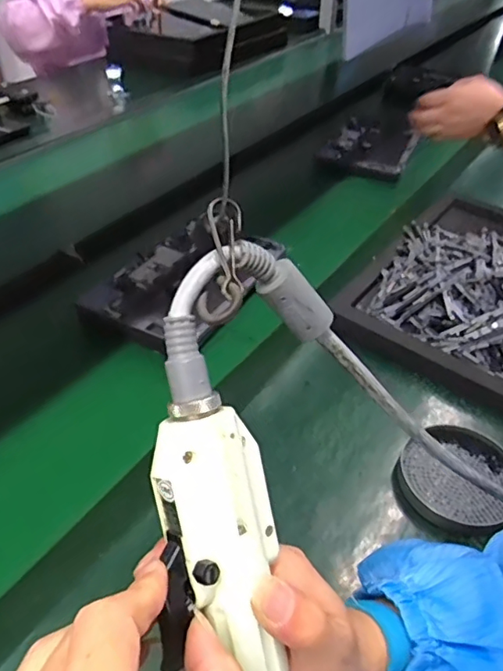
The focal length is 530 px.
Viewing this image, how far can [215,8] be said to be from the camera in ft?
5.102

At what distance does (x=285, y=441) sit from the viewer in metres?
0.527

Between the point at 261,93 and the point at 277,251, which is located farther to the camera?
the point at 261,93

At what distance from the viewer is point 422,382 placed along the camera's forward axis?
0.607 m

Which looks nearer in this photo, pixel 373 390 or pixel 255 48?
pixel 373 390

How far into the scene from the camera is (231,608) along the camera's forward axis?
19.8 cm

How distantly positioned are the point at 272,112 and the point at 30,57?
71.3 cm

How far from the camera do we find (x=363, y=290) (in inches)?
27.50

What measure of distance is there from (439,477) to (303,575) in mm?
308

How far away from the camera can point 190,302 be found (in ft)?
0.679

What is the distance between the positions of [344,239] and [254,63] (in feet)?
2.839

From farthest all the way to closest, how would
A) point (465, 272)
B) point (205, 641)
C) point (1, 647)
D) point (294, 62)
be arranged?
point (294, 62)
point (465, 272)
point (1, 647)
point (205, 641)

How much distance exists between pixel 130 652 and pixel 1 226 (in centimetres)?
152.4

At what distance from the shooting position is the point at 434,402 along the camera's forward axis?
0.583m

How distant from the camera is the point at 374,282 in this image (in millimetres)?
704

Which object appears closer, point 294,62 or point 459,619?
point 459,619

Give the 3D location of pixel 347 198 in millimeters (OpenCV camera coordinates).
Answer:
(194, -269, 1093)

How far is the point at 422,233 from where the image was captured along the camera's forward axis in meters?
0.807

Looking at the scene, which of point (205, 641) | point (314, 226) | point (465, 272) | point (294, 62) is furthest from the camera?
point (294, 62)

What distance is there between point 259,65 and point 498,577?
1.720 metres

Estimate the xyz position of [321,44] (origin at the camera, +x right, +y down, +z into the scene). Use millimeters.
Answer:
(221, -891, 1755)

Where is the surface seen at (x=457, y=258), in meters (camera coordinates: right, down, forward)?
(0.275, -0.101, 0.715)

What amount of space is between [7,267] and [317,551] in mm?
1325
